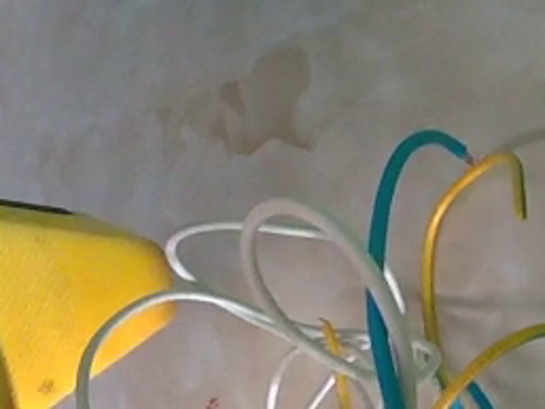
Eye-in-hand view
Between the spot at pixel (331, 115) and the spot at pixel (431, 386), the greater distance from the camera belongs to the spot at pixel (331, 115).
From the camera's viewpoint, the farther of the spot at pixel (204, 11) and the spot at pixel (524, 5) is the spot at pixel (204, 11).
In camera coordinates, the spot at pixel (467, 374) has a depth of 13.8 centimetres.
As far as I can tell, the spot at pixel (467, 168) is 15.6 centimetres from the camera.
The estimated depth of the spot at pixel (357, 22) from the camera is 18.7 centimetres.
The actual distance between the spot at pixel (467, 374) and the spot at pixel (467, 168) is close to 4.0 centimetres.
